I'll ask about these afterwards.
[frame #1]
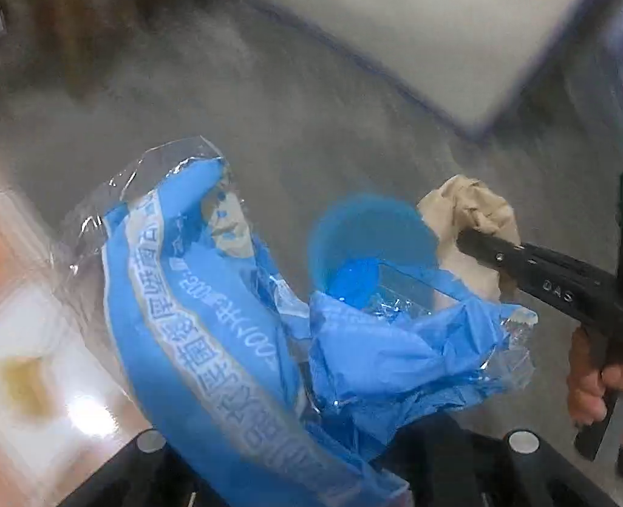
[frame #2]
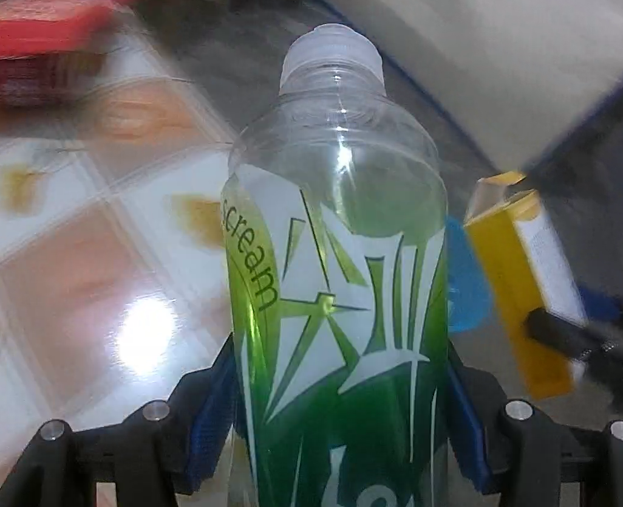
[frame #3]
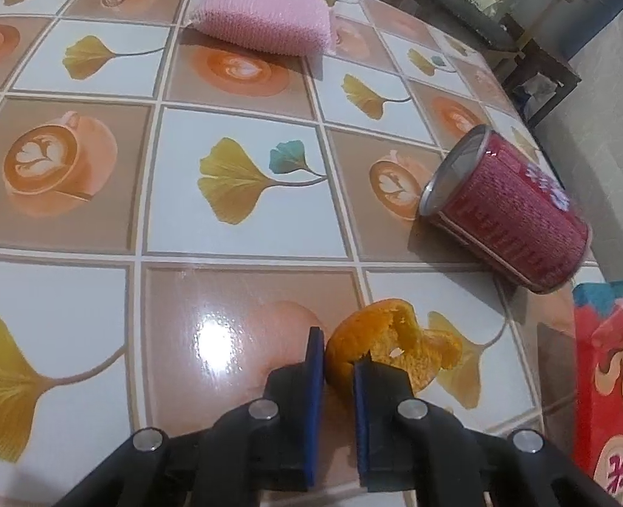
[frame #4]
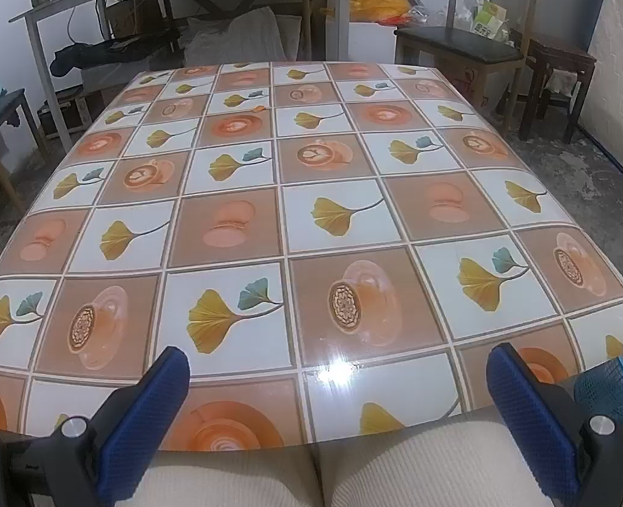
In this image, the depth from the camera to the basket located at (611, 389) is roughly 47 cm.
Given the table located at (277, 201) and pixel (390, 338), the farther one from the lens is the table located at (277, 201).
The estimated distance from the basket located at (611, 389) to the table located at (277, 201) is 65 cm.
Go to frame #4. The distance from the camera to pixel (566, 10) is 127 cm.
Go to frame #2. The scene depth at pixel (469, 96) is 117 cm.
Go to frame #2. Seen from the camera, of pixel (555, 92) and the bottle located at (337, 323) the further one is pixel (555, 92).
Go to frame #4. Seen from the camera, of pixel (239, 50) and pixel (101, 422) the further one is pixel (239, 50).
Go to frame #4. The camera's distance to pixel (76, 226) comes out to 31 cm.
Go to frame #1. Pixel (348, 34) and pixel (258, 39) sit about 31 cm from each other.
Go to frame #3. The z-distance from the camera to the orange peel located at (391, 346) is 12 cm.
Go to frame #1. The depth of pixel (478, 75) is 97 cm.
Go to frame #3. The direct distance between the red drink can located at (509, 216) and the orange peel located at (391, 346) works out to 9 cm.
